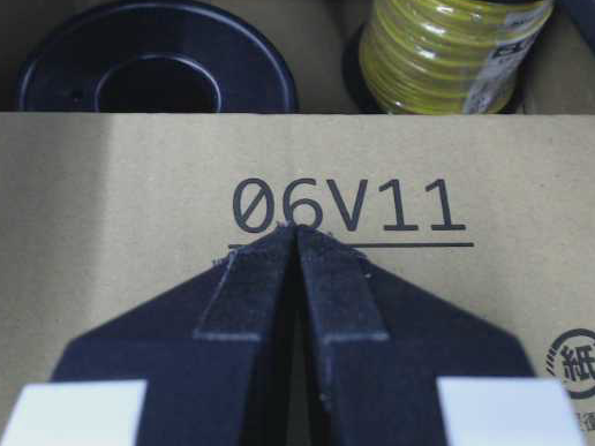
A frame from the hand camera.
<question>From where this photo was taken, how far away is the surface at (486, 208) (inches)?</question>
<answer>about 6.9 in</answer>
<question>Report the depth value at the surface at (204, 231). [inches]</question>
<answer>about 6.7 in</answer>
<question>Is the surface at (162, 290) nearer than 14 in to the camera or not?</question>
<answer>yes</answer>
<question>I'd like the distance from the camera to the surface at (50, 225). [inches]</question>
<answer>about 6.6 in</answer>
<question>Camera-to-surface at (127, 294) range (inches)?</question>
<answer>about 6.3 in</answer>
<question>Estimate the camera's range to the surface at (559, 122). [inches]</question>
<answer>about 7.4 in</answer>
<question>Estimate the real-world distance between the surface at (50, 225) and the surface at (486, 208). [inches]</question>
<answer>about 3.9 in</answer>
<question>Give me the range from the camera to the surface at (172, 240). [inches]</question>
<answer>about 6.6 in</answer>
